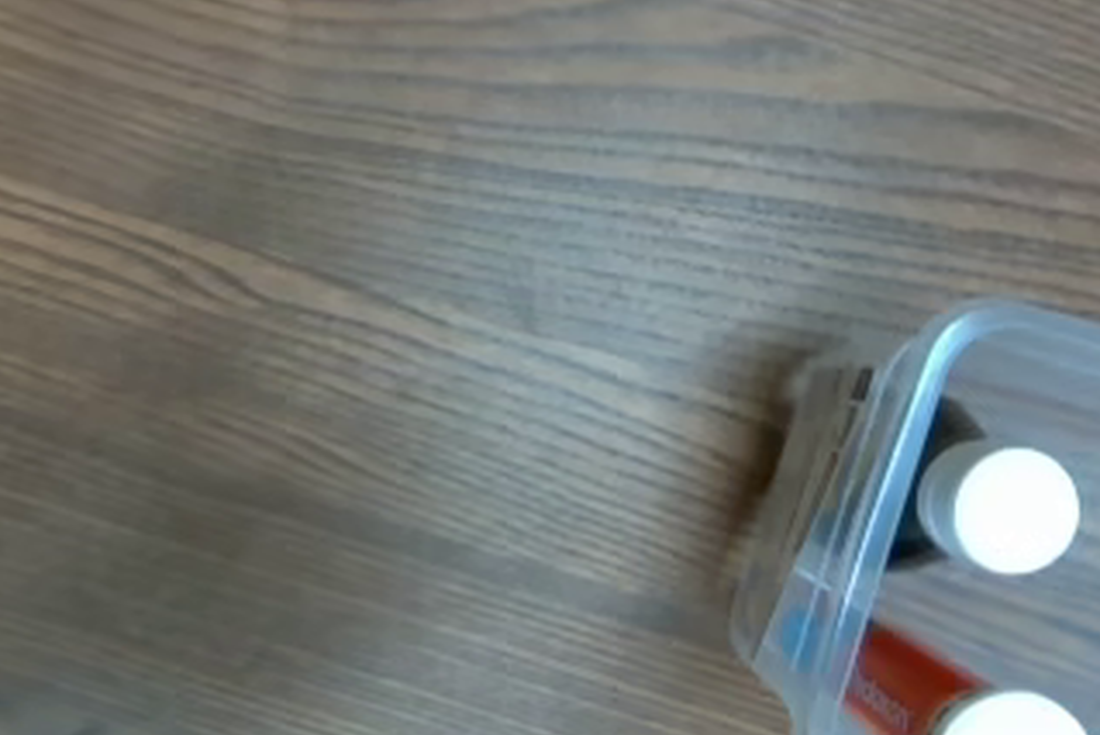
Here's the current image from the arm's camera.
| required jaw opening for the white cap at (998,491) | 35 millimetres |
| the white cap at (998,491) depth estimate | 258 millimetres |
